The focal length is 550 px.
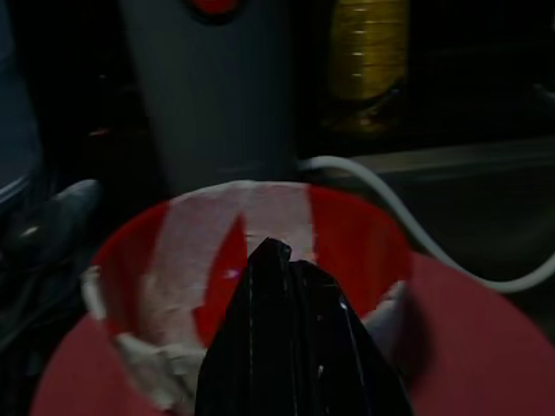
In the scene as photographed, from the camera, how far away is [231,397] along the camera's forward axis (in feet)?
0.237

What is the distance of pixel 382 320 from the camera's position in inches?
6.38

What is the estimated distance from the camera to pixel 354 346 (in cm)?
8.1

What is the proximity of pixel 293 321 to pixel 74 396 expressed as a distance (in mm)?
183

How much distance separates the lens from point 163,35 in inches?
13.32

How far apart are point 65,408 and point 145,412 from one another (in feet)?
0.111

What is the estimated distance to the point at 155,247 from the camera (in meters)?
0.253

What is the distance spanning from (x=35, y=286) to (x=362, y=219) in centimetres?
19.6

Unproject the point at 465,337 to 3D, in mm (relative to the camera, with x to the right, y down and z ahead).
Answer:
(84, 58, 255)

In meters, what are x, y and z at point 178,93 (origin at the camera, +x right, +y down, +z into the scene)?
(-0.067, -0.078, 0.359)

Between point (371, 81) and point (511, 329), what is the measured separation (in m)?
0.326

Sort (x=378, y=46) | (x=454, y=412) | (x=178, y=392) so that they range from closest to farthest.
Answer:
1. (x=178, y=392)
2. (x=454, y=412)
3. (x=378, y=46)

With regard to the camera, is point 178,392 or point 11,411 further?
point 11,411

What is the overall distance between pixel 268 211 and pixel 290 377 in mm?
198

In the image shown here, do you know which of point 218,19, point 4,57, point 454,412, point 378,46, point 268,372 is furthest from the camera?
point 378,46

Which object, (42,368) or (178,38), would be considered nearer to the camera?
(42,368)

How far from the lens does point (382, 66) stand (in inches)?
20.50

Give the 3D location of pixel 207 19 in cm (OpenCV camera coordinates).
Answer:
(-4.3, -11.7, 33.0)

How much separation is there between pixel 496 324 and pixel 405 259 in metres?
0.078

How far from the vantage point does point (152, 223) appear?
9.86 inches

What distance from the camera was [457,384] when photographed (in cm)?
23.6

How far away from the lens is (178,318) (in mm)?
258

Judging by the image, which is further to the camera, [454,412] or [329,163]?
[329,163]
